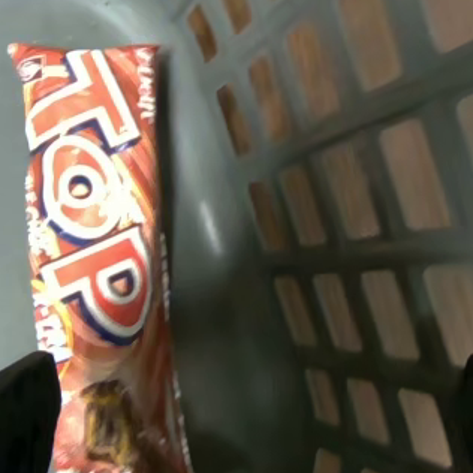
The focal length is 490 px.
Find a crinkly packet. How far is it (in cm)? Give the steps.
Pixel: (90, 87)
Edge pixels: (31, 266), (162, 254)
Size in pixels = √((162 − 31)² + (266 − 254)²) = 132 px
Real size ≈ 3.9 cm
Distance = focal length × real size / size in pixels = 490 × 3.9 / 132 = 14.5 cm
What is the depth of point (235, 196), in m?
0.176
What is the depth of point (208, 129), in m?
0.178
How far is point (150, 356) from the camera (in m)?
0.155
